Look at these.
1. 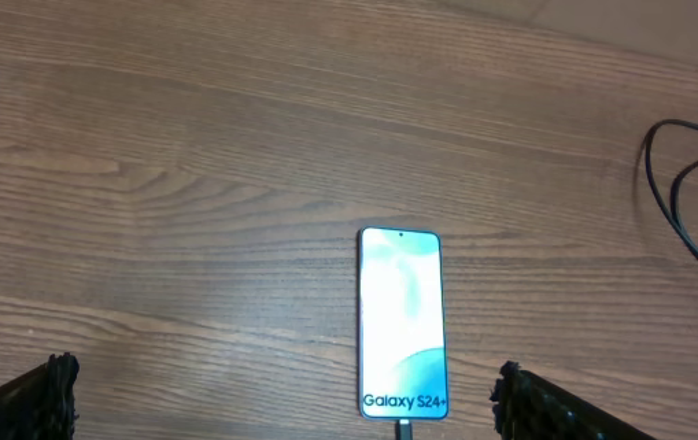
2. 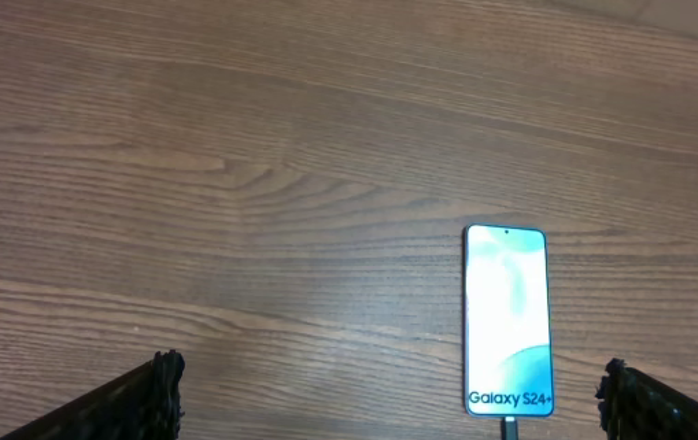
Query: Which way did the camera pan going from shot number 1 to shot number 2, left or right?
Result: left
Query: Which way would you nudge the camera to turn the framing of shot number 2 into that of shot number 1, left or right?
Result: right
